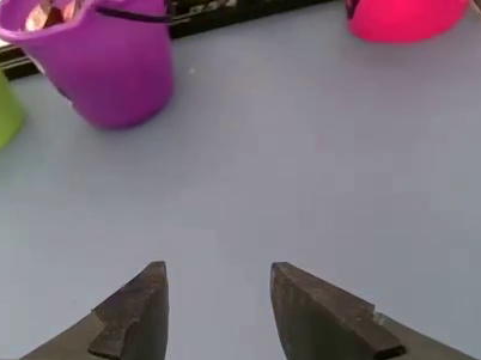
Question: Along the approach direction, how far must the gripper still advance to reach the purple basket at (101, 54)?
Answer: approx. 10.2 in

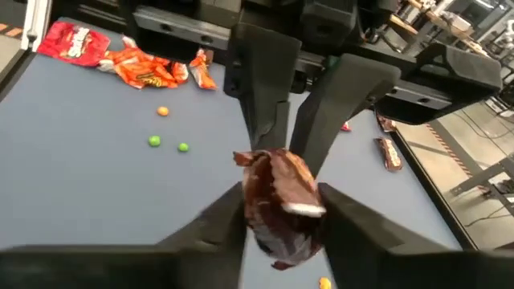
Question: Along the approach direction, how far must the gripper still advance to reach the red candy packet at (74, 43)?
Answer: approx. 11.7 in

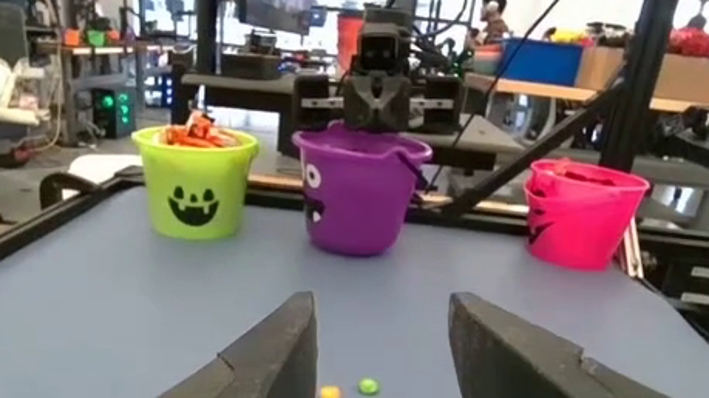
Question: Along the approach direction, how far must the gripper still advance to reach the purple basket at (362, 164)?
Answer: approx. 17.1 in

